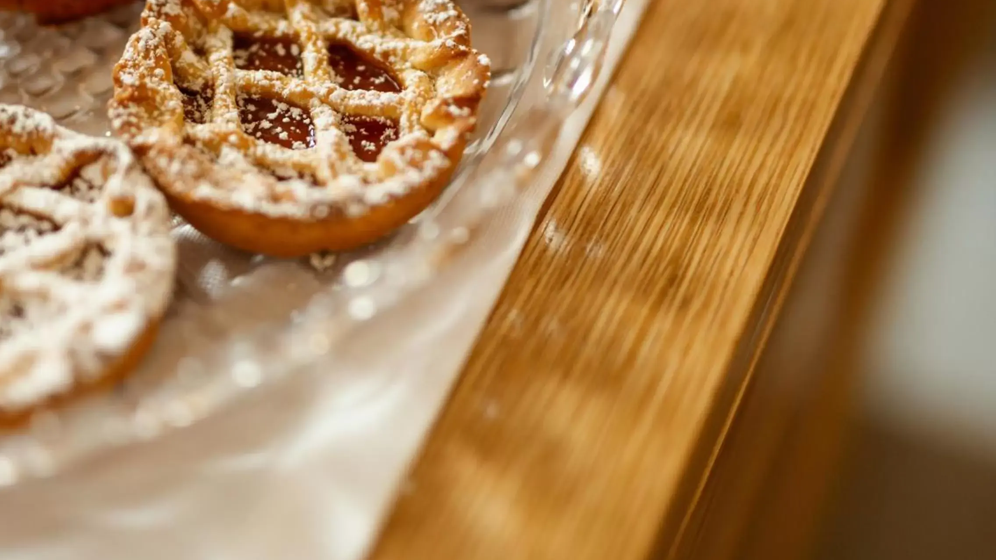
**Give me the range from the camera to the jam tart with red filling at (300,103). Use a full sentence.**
Seen from the camera, the jam tart with red filling at (300,103) lies at a depth of 30.4 centimetres.

